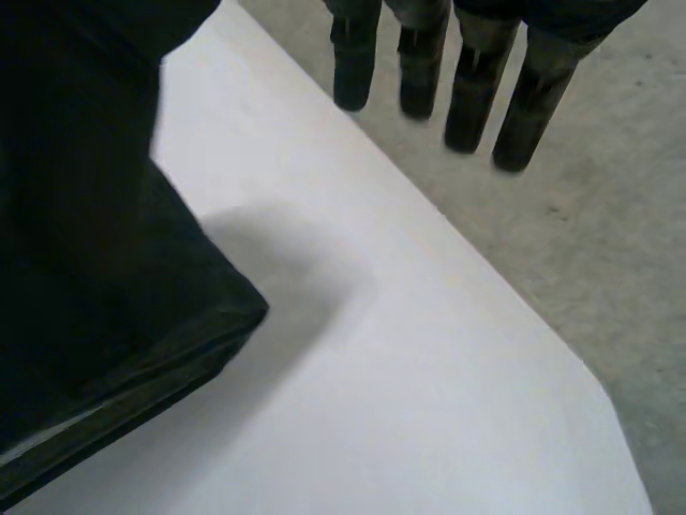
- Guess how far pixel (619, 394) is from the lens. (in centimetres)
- 58.4 cm
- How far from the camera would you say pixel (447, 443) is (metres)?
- 0.242 m
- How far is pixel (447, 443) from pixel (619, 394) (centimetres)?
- 48.1 cm
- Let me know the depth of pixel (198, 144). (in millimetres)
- 279 mm
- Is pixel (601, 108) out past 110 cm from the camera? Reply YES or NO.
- NO
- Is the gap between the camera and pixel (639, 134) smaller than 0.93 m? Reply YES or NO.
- YES
